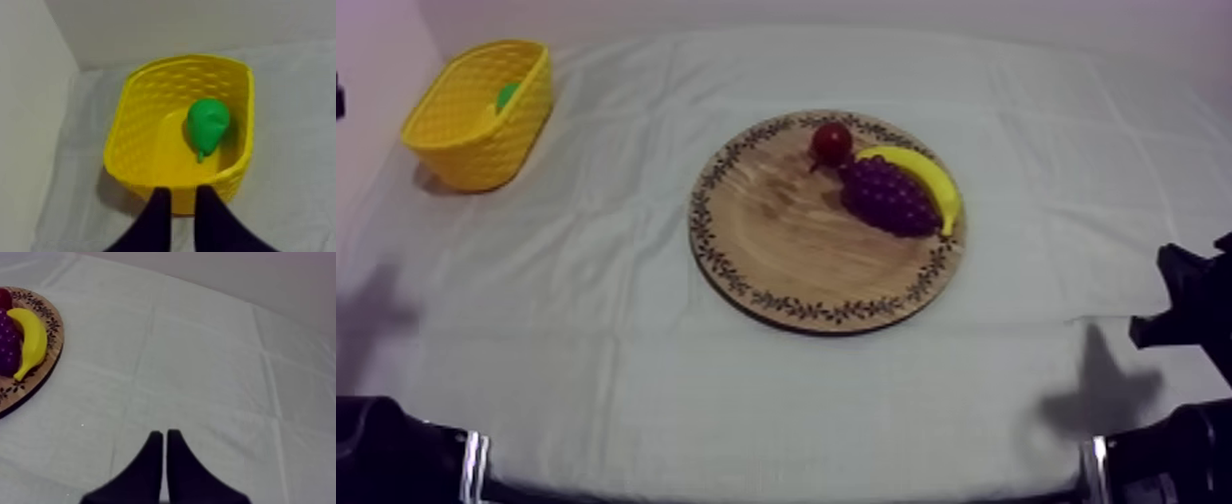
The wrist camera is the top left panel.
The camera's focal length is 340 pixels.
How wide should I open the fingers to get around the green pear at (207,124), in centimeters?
6.5 centimeters
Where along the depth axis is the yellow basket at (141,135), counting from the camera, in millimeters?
553 millimeters
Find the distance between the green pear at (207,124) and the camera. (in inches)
21.0 inches
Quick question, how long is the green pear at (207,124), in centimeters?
9.2 centimeters
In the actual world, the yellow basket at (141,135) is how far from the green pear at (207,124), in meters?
0.107 meters
